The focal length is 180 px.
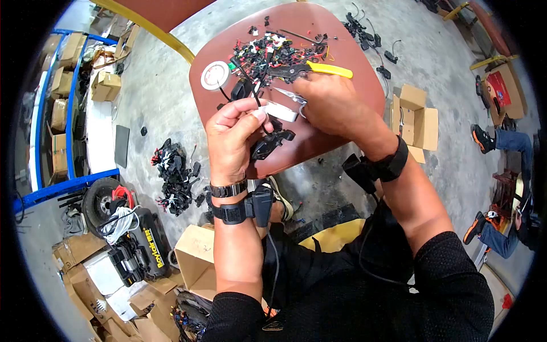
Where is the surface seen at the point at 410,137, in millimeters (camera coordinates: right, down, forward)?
(638, -177, 651)

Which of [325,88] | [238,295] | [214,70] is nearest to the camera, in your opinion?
[325,88]

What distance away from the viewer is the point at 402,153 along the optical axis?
0.196 meters

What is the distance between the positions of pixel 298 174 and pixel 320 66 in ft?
1.805

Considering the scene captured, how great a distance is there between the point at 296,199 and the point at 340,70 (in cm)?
62.8

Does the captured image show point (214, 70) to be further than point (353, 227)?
No

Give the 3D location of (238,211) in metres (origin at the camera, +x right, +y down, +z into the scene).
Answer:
(-0.062, 0.060, 0.269)

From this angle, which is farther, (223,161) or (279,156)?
(279,156)

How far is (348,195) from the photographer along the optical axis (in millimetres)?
765

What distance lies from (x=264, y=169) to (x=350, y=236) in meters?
0.369

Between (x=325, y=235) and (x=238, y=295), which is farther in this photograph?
(x=325, y=235)

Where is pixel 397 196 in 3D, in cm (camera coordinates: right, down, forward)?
(18.4, 3.5, 22.2)

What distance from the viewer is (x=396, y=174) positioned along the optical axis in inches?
7.78

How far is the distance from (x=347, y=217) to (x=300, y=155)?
44.4cm

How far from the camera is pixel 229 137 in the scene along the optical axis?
0.214 metres

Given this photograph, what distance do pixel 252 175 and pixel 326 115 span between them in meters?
0.198

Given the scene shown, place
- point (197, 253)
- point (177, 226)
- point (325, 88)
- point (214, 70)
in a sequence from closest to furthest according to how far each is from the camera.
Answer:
point (325, 88) → point (214, 70) → point (197, 253) → point (177, 226)

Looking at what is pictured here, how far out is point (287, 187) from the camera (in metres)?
0.815

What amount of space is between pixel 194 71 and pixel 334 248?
653 mm

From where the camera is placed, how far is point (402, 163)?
195 mm

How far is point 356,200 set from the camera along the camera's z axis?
76.4 cm

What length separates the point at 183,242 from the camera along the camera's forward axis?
0.684 metres

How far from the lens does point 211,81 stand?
32.2 centimetres
